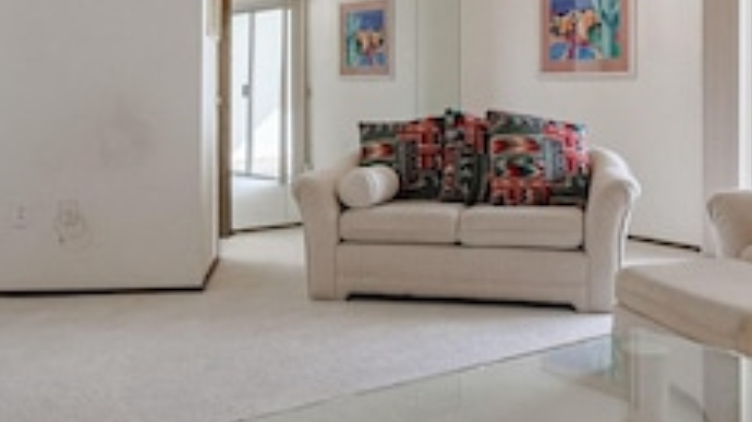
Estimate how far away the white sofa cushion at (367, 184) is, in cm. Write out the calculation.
Opposite edges: (335, 187), (399, 187)
Physical size ~ 31.7 cm
Apparent size = 399 - 335 = 64 px
Focal length ~ 890 px
Depth = focal length * physical size / apparent size = 890 * 31.7 / 64 = 440.8 cm
